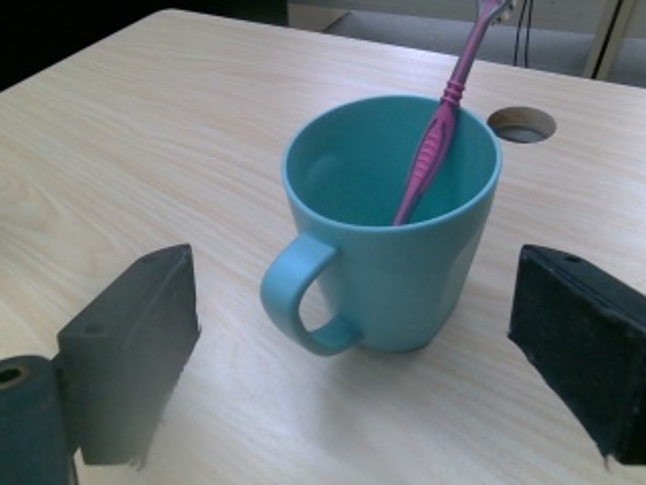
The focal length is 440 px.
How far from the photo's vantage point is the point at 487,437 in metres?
0.19

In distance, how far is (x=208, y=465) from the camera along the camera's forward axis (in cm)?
20.1

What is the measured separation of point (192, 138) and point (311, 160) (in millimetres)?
224

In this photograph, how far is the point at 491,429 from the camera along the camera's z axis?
0.20 meters

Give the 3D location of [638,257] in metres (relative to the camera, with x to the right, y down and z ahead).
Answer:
(0.177, 0.008, 0.247)

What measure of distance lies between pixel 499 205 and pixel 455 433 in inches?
5.98

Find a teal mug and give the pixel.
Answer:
(392, 221)

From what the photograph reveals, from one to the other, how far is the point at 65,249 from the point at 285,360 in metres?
0.19

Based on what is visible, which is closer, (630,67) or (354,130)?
(354,130)

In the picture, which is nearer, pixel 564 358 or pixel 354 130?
pixel 564 358

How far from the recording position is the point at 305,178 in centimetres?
20.3

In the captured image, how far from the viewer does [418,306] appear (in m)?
0.19

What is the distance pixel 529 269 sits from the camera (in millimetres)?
92

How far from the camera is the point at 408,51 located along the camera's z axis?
1.461ft

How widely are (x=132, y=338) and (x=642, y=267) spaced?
0.27 meters

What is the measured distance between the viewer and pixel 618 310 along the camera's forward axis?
0.07 metres

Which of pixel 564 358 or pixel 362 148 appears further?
pixel 362 148

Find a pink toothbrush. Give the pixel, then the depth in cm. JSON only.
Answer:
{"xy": [443, 106], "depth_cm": 18.6}

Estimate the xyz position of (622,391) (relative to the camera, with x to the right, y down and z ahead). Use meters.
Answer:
(0.047, 0.023, 0.069)
